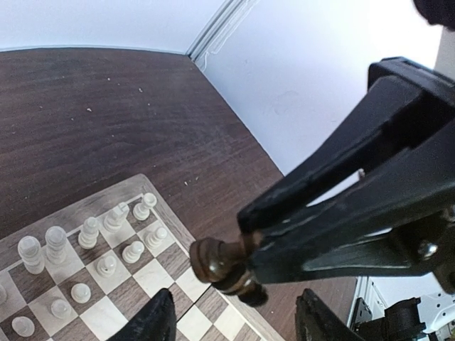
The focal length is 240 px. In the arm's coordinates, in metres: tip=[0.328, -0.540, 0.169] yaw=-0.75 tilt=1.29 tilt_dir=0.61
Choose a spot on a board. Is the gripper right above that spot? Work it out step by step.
Board: at (209, 315)
Spot straight below the gripper: (236, 301)
Gap right in the image ≈ 0.065 m (as if seen from straight overhead; perspective puts the point's pixel left of the landing spot)
Gap up in the image ≈ 0.025 m (as if seen from straight overhead; perspective puts the point's pixel below the landing spot)
Image right, in the arm's axes = (cos(yaw), sin(yaw)) = (cos(-0.75), sin(-0.75)) = (0.732, -0.682)
Image up, in the arm's axes = (-sin(yaw), cos(yaw)) = (0.682, 0.732)
Move = gap right · image right + gap up · image up = 0.065 · (0.732, -0.682) + 0.025 · (0.682, 0.732) = (0.065, -0.026) m
Goal = tip + move = (0.328, -0.540) + (0.065, -0.026) = (0.393, -0.566) m
Distance to move = √(0.065² + (-0.026)²) = 0.070 m
Lined up (within 0.02 m)? 0.070 ≥ 0.02, so no
